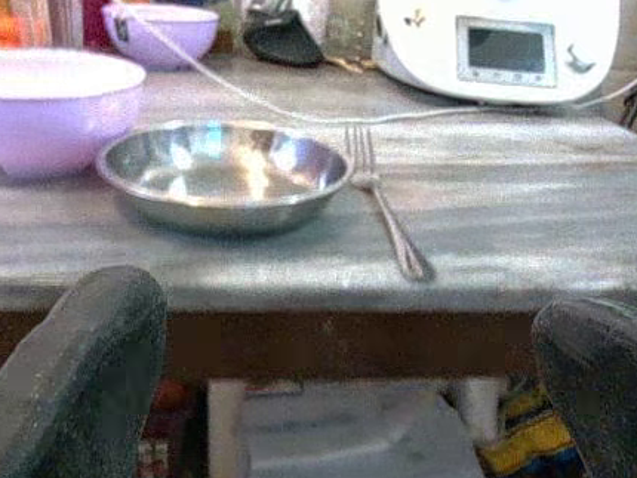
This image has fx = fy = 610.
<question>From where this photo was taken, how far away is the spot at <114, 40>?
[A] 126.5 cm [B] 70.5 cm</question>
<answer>B</answer>
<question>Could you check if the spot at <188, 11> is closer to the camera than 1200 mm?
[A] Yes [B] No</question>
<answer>A</answer>
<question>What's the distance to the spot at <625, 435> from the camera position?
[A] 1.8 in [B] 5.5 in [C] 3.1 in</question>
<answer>C</answer>
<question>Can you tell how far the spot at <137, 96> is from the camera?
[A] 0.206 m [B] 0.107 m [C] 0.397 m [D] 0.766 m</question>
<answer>C</answer>
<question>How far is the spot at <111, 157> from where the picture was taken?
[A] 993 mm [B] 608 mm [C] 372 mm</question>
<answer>C</answer>
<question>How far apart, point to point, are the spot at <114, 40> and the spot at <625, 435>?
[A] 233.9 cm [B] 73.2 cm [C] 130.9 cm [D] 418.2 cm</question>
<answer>B</answer>
